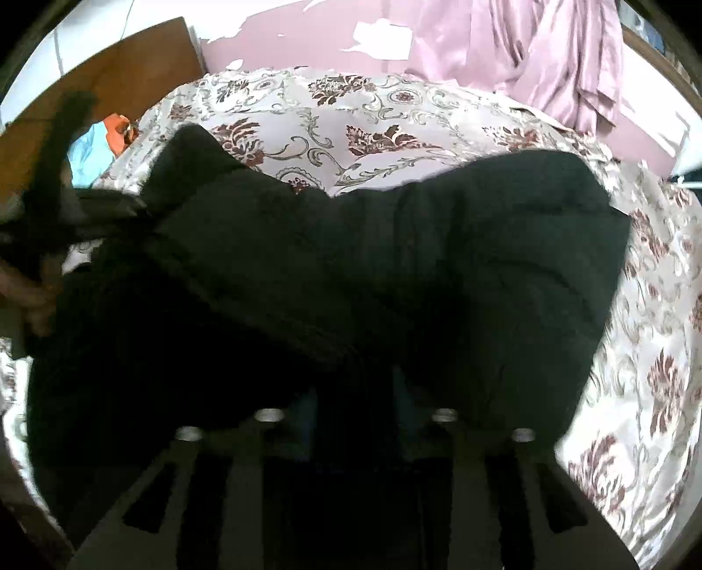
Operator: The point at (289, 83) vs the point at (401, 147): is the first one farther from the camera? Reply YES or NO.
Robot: YES
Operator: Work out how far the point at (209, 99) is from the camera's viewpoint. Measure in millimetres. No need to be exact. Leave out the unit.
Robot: 692
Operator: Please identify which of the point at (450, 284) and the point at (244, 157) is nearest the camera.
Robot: point at (450, 284)
